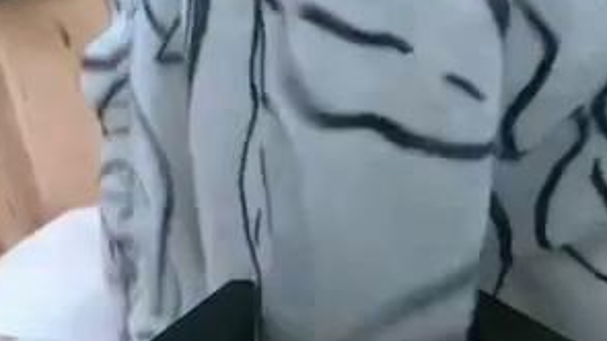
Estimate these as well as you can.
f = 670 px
- What distance separates the hanging cloth at (x=406, y=60) from the camera?
- It's roughly 7.7 cm from the lens.
- Would you say the point at (x=424, y=91) sits under 4 cm away from the camera?
- Nope.
- Depth reading at the point at (x=350, y=11)?
- It's 7.6 cm away.
